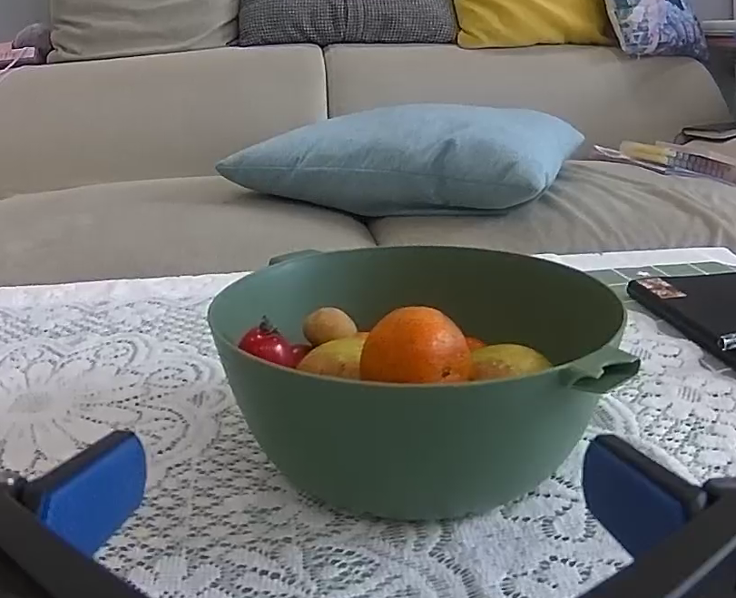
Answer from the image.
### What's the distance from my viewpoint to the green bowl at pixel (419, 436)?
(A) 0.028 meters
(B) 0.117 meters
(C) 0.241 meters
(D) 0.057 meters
C

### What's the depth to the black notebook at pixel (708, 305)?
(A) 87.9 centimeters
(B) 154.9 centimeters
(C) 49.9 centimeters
C

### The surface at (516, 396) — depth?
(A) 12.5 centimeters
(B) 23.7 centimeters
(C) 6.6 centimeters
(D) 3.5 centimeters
B

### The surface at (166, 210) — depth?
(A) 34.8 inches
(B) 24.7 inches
A

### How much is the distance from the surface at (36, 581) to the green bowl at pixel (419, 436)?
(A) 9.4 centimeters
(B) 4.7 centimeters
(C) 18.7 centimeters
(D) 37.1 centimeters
C

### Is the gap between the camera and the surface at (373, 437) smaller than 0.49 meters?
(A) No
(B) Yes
B

